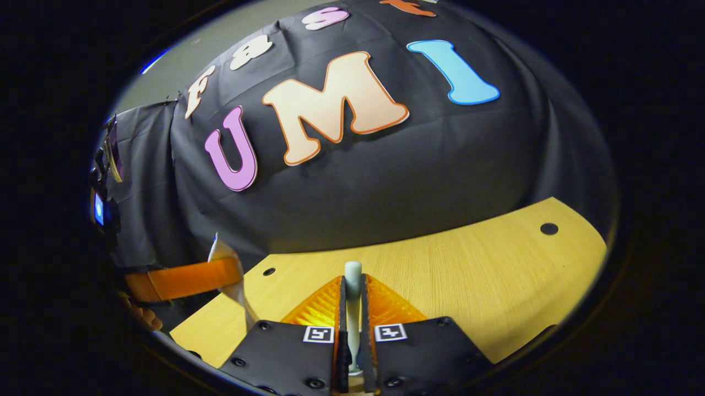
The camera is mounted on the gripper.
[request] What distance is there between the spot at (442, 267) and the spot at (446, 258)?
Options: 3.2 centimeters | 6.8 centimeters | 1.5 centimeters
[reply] 3.2 centimeters
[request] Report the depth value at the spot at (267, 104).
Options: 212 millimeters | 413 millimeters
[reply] 413 millimeters
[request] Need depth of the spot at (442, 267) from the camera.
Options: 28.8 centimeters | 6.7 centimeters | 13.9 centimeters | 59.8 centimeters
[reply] 28.8 centimeters
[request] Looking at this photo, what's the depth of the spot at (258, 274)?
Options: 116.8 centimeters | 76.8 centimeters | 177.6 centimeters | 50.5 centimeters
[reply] 50.5 centimeters
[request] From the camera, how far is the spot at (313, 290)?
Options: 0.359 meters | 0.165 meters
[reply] 0.359 meters
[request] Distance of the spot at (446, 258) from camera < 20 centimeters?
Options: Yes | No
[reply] No
